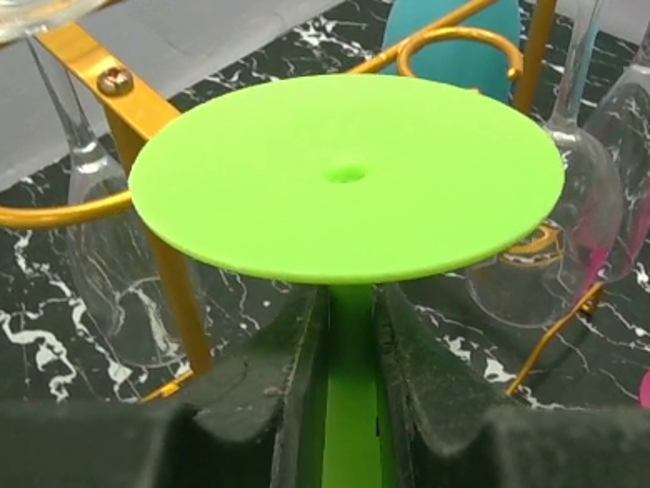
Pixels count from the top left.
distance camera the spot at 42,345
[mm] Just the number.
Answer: 516
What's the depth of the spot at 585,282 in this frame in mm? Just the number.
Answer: 298
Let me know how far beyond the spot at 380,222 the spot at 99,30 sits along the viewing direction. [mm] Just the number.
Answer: 547
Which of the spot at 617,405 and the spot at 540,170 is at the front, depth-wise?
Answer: spot at 540,170
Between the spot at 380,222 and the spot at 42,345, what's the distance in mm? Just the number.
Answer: 477
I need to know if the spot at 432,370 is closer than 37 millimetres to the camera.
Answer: no
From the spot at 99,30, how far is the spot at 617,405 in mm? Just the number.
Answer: 575
